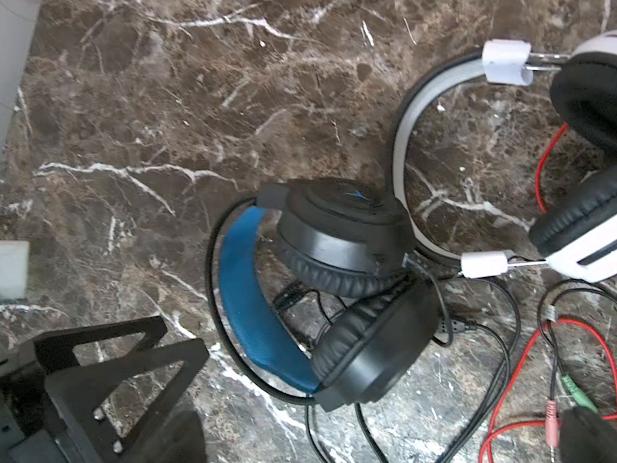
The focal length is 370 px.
Estimate the camera's range to the spot at pixel <348, 94>. Use cm. A rough figure will do. Tell me briefly.
Answer: Somewhere near 36 centimetres.
camera to the spot at pixel <53, 69> longer than camera to the spot at pixel <383, 125>?
Answer: yes
the depth at the spot at pixel <476, 175> (cm)? A rough figure will do. Tell me briefly.
Answer: Roughly 30 centimetres from the viewpoint.
How far into the scene is the spot at pixel <424, 200>, counting from the camera (cm)? A rough figure will do. Tell me briefly.
Answer: Depth: 32 centimetres.
Give me the range from the camera to the spot at pixel <38, 179>. Use cm. A rough figure will do. Tell me briefly.
Answer: Maybe 56 centimetres.
Could you estimate how far the spot at pixel <581, 176> is from the camera (cm)? A rough figure will do. Answer in a sentence.
Answer: It's roughly 26 centimetres from the lens.
Any idea how far the spot at pixel <383, 125> is from the spot at pixel <476, 175> (cm)? A rough figure will do. Tell me briefly.
Answer: Close to 10 centimetres.
